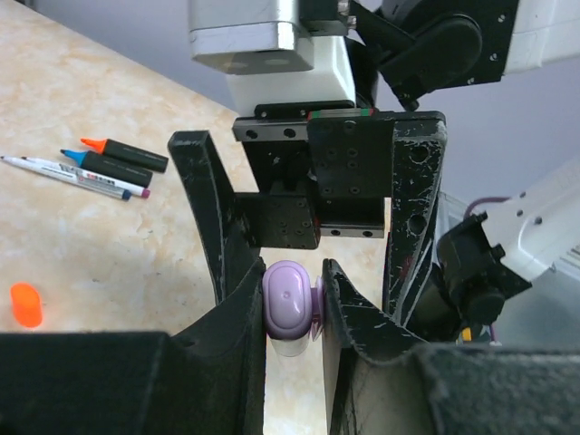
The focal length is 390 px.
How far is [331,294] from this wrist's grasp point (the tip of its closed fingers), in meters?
0.041

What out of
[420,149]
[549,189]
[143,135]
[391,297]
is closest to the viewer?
[420,149]

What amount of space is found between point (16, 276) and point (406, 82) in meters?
0.349

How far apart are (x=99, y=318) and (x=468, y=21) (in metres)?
0.351

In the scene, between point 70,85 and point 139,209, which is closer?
point 139,209

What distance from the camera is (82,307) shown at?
0.343 metres

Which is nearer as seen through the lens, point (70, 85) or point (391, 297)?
point (391, 297)

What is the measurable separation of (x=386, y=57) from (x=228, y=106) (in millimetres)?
479

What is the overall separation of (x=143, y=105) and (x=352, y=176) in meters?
0.465

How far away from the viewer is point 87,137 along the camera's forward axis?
48.3cm

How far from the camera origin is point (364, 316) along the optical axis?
0.091 m

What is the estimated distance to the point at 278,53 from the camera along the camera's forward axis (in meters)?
0.141

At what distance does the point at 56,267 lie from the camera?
1.176 ft

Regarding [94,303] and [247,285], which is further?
[94,303]

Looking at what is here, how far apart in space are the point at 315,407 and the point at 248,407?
0.313m

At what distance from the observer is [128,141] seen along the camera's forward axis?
0.503 meters

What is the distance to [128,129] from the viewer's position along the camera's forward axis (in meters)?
0.519

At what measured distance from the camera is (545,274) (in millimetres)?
661

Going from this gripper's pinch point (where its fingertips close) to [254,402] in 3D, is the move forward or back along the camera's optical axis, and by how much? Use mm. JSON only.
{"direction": "back", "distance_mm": 57}

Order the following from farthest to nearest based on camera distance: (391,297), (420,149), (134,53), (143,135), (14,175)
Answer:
(134,53), (143,135), (14,175), (391,297), (420,149)

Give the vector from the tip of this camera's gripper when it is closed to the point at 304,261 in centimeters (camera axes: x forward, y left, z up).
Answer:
(32.9, -1.4, -3.4)

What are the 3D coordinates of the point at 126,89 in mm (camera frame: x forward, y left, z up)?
(577, 240, 188)

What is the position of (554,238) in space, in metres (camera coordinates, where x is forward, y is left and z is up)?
(0.335, -0.231, -0.019)

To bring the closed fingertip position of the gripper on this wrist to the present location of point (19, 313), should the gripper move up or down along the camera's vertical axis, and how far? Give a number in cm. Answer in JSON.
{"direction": "down", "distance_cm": 5.5}

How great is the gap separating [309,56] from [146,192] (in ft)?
1.114

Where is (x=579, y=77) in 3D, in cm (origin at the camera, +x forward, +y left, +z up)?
(54.7, -41.5, 20.1)

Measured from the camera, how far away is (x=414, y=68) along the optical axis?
0.713ft
